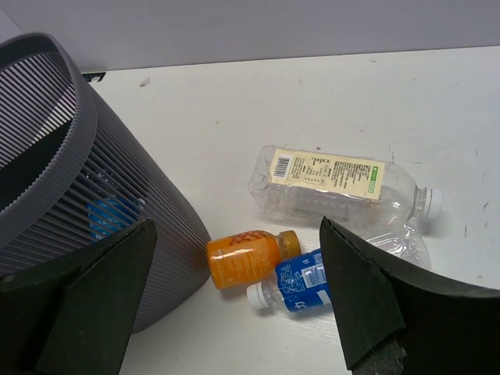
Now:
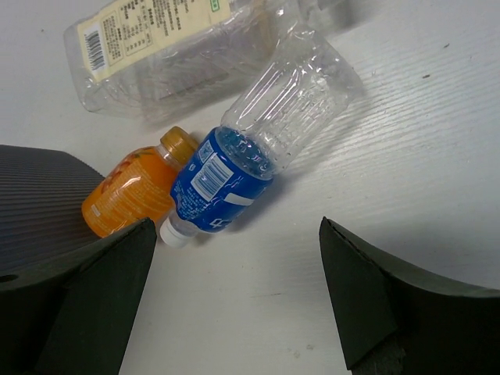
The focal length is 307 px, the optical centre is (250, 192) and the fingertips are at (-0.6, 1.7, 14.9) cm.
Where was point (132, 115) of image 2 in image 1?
[266, 208]
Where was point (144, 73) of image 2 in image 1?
[306, 195]
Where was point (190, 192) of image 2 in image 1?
[297, 275]
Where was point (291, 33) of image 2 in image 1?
[400, 223]
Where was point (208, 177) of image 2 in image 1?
[315, 273]
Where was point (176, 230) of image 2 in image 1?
[263, 295]
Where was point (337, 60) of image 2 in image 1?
[425, 251]
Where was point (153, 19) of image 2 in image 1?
[330, 174]
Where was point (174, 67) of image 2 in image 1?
[326, 202]
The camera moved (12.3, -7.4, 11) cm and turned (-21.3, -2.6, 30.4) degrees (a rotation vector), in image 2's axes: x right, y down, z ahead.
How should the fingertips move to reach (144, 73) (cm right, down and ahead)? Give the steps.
Match in image 1: (306, 195)
Lens distortion: small
Without the rotation = (306, 195) rotated by (21.3, 2.6, -30.4) degrees = (287, 44)
Shift in x = 287 - 144 = 143 px
Pixels from centre = 287 - 250 = 37 px
Depth = (focal length * move right - pixels from centre * move ahead) / shift = (307 * 12.3 - 37 * 11) / 143 = (3776.1 - 407) / 143 = 3369.1 / 143 = 23.6 cm
Right of the camera = (x - centre x) * depth / focal length = (144 - 250) * 23.6 / 307 = -8.1 cm
Down from the camera = (y - centre y) * depth / focal length = (73 - 192) * 23.6 / 307 = -9.1 cm
Offset = (right, down, depth) - fingertips = (-8.1, -9.1, 23.6) - (-0.6, 1.7, 14.9) = (-7.5, -10.8, 8.7) cm
If I closed now, would that point be between the fingertips? no
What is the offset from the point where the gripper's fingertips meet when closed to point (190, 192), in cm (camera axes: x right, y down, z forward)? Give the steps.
Match in image 1: (297, 275)
Lens distortion: small
Without the rotation = (297, 275) rotated by (21.3, 2.6, -30.4) degrees = (316, 126)
Shift in x = 316 - 190 = 126 px
Pixels from centre = 316 - 250 = 66 px
Depth = (focal length * move right - pixels from centre * move ahead) / shift = (307 * 12.3 - 66 * 11) / 126 = (3776.1 - 726) / 126 = 3050.1 / 126 = 24.2 cm
Right of the camera = (x - centre x) * depth / focal length = (190 - 250) * 24.2 / 307 = -4.7 cm
Down from the camera = (y - centre y) * depth / focal length = (192 - 192) * 24.2 / 307 = 0.0 cm
Offset = (right, down, depth) - fingertips = (-4.7, 0.0, 24.2) - (-0.6, 1.7, 14.9) = (-4.1, -1.7, 9.3) cm
If I closed now, would that point be between the fingertips? no
